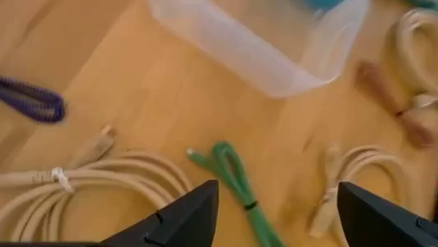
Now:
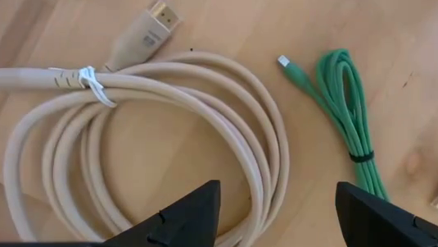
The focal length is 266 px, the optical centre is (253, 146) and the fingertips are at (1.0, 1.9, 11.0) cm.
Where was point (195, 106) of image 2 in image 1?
[133, 184]
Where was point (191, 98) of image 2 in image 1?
[131, 179]
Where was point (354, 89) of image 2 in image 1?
[237, 163]
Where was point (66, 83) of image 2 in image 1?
[41, 179]
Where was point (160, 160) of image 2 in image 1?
[106, 228]
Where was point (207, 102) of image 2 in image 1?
[141, 181]
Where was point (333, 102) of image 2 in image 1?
[225, 174]
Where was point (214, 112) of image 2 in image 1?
[146, 187]
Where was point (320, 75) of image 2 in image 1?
[214, 158]
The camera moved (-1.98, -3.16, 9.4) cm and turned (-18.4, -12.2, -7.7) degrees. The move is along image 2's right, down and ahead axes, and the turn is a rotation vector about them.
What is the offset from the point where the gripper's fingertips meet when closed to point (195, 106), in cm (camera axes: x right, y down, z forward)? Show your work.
Same point in image 1: (133, 184)
Lens distortion: small
With the camera's turn undone = (133, 184) rotated by (18.4, 12.2, 7.7) degrees = (197, 86)
Disparity in y = 86 − 106 = -20 px
Pixels from centre = 86 − 146 = -60 px
Depth = (focal length × move down − pixels from centre × move ahead) / disparity = (266 × (-3.16) − (-60) × 9.4) / (-20) = (-840.56 − (-564)) / (-20) = -276.56 / (-20) = 13.8 cm
Right of the camera = (x − centre x) × depth / focal length = (195 − 253) × 13.8 / 266 = -3.0 cm
Down from the camera = (y − centre y) × depth / focal length = (106 − 146) × 13.8 / 266 = -2.1 cm
From the fingertips = (right, down, depth) − fingertips = (-3.0, -2.1, 13.8) − (1.0, 1.9, 11.0) = (-4.0, -4.0, 2.8) cm
Would the fingertips close on that exact spot? no
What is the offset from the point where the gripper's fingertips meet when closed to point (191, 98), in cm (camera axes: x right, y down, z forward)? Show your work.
Same point in image 1: (131, 179)
Lens distortion: small
With the camera's turn undone = (131, 179) rotated by (18.4, 12.2, 7.7) degrees = (195, 81)
Disparity in y = 81 − 98 = -17 px
Pixels from centre = 81 − 146 = -65 px
Depth = (focal length × move down − pixels from centre × move ahead) / disparity = (266 × (-3.16) − (-65) × 9.4) / (-17) = (-840.56 − (-611)) / (-17) = -229.56 / (-17) = 13.5 cm
Right of the camera = (x − centre x) × depth / focal length = (191 − 253) × 13.5 / 266 = -3.1 cm
Down from the camera = (y − centre y) × depth / focal length = (98 − 146) × 13.5 / 266 = -2.4 cm
From the fingertips = (right, down, depth) − fingertips = (-3.1, -2.4, 13.5) − (1.0, 1.9, 11.0) = (-4.1, -4.3, 2.5) cm
Would the fingertips close on that exact spot? no
